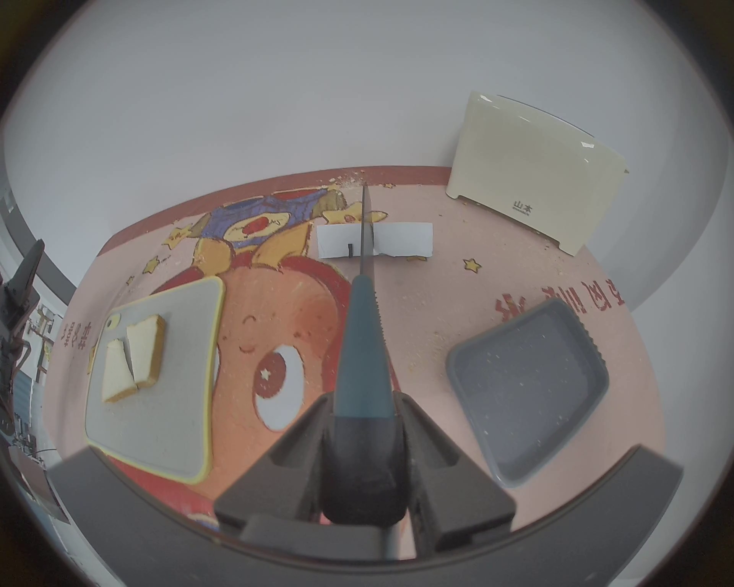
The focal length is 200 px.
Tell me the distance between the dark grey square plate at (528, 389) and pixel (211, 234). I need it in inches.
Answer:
16.3
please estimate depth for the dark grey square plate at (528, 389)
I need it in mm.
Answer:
118
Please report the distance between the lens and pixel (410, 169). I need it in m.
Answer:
0.344
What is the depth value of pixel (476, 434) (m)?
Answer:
0.102
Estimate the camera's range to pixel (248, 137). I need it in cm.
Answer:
27.5
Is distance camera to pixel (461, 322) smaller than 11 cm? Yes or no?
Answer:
No.
